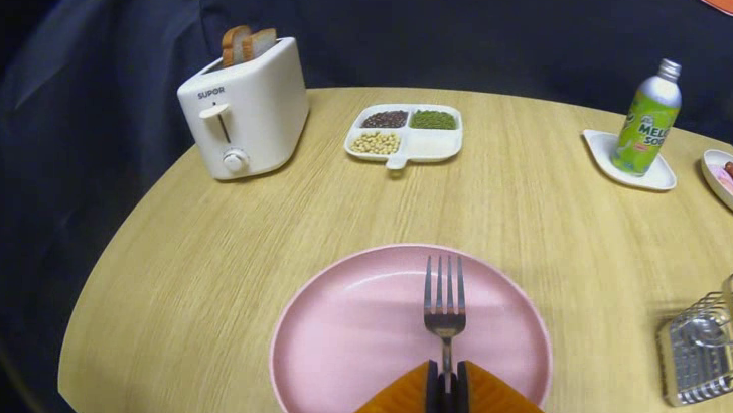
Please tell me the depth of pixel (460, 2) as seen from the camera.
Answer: 49.9 cm
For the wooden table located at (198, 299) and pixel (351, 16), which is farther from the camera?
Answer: pixel (351, 16)
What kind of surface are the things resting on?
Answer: They are on a light wood-grain tabletop with a curved edge.
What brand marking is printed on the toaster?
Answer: SUPOR
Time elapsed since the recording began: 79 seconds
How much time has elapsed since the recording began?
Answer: 79 seconds
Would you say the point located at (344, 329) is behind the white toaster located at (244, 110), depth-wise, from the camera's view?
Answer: no
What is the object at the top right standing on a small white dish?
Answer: It is a green bottle of melon soda.
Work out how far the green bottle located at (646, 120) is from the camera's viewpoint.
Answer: 28.0 cm
